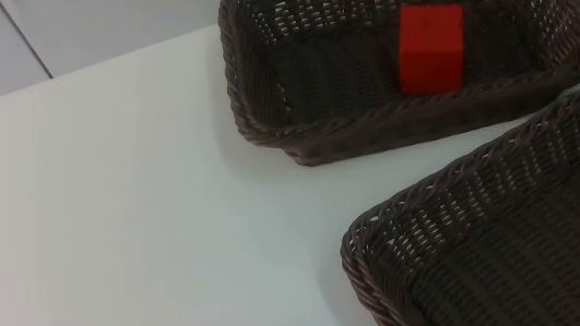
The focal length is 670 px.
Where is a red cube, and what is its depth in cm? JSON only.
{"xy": [430, 28], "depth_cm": 53.2}
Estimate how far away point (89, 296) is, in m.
0.519
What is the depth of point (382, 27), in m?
0.618
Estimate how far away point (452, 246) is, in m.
0.488
